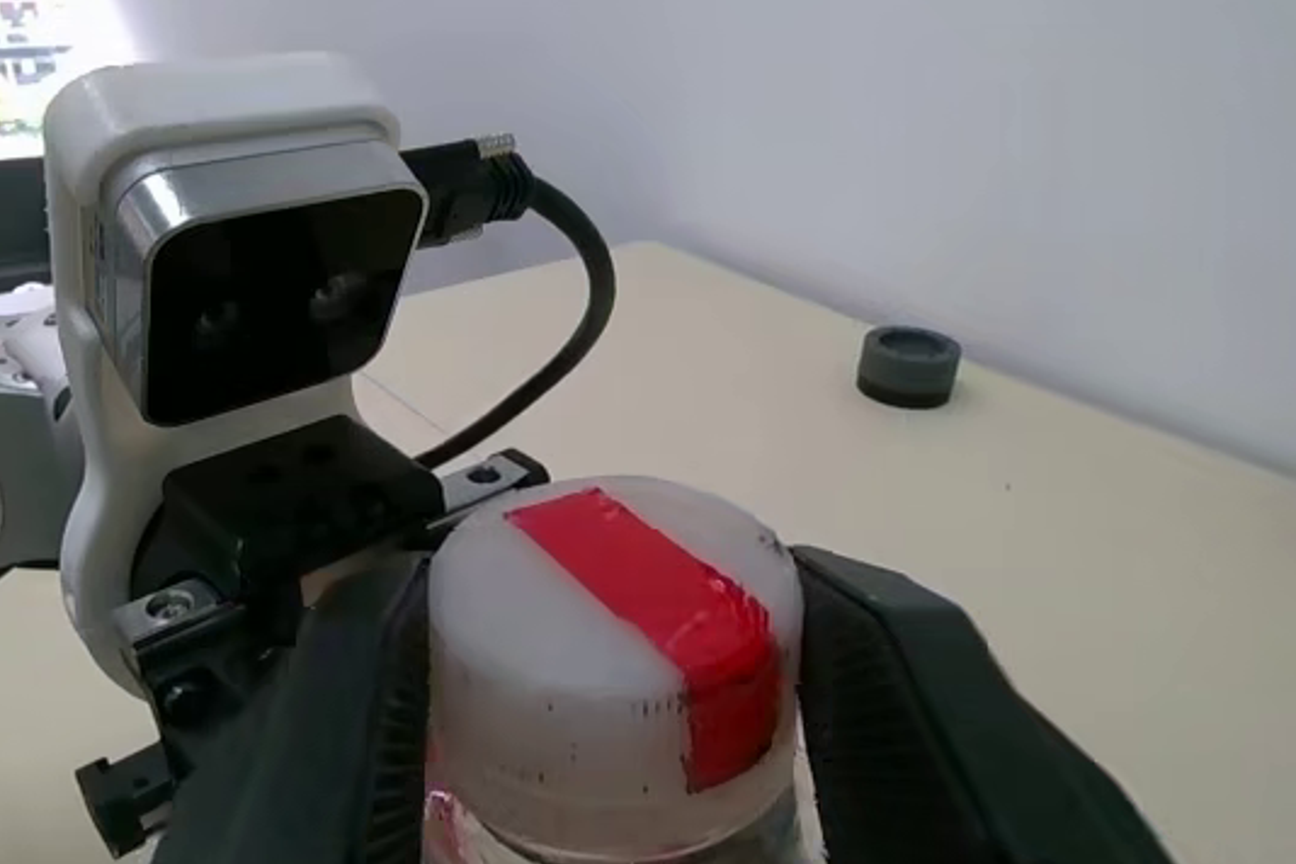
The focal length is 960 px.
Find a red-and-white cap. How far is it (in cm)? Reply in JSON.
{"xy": [615, 617], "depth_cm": 8.7}
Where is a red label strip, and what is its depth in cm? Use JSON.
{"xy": [692, 610], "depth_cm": 8.7}
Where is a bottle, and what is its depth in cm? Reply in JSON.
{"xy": [622, 828], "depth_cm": 8.7}
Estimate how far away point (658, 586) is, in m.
0.090
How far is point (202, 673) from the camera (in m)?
0.145
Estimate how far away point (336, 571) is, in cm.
15.5
